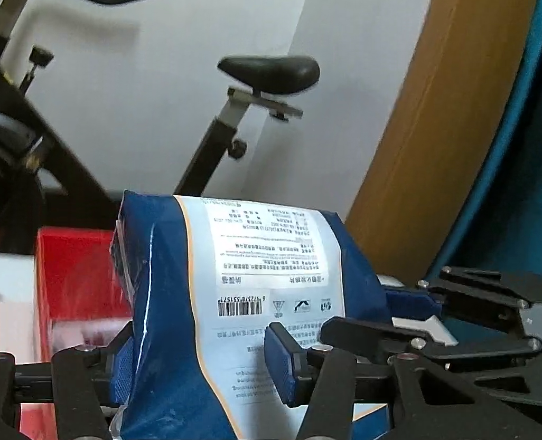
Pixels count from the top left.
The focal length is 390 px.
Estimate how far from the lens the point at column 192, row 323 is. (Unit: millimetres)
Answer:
144 mm
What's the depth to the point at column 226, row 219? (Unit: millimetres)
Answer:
173 mm
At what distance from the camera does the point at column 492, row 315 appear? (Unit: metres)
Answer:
0.193 m
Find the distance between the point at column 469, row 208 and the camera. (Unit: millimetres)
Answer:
933 mm
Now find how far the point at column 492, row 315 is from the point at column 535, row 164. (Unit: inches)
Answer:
32.1 in
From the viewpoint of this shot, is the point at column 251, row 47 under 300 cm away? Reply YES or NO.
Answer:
YES
